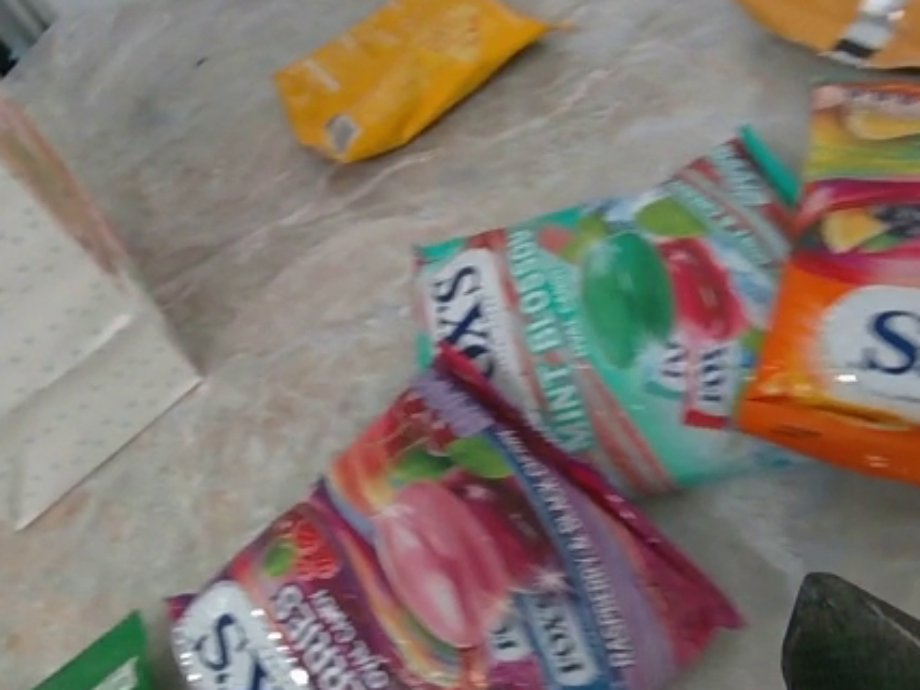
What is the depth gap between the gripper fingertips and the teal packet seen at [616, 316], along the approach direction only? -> Around 184 millimeters.
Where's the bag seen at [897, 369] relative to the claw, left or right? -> Right.
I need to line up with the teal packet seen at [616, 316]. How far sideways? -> Right: 82 millimeters.
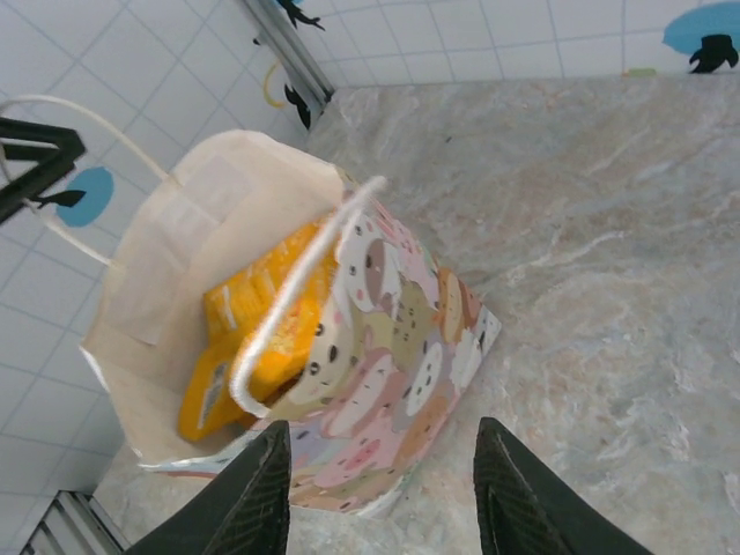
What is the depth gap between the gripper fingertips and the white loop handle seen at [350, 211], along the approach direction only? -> Around 135 millimeters.
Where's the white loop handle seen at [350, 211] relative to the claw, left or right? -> Left.
